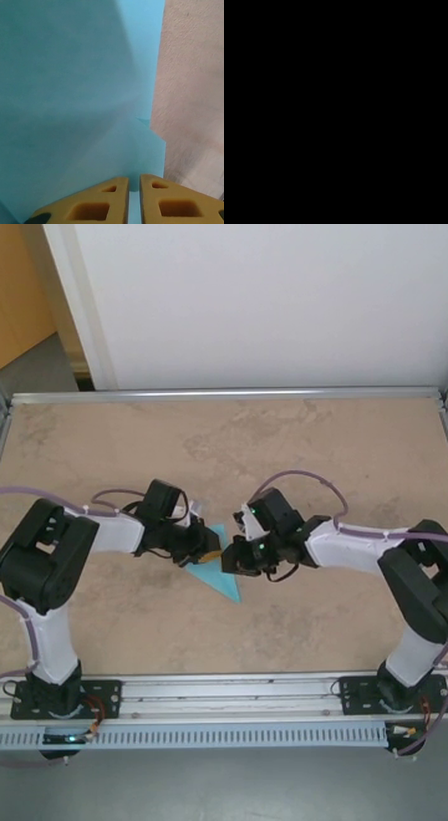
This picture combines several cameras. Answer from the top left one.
Find the depth of the paper at pixel (62, 78). 5.7 centimetres
From this vantage point, how far off is the spot at (102, 26)? 6.0 centimetres
Please report the distance between the lens and the spot at (51, 184). 6.9 centimetres
For the log: distance between the paper at pixel (62, 78) and the spot at (102, 26)? 1.7 centimetres
Could you check if the spot at (91, 27) is closer to the camera than 3.4 centimetres? No
Not the pixel distance, the real one: how far is the spot at (128, 90) from the spot at (112, 110)? 0.9 centimetres
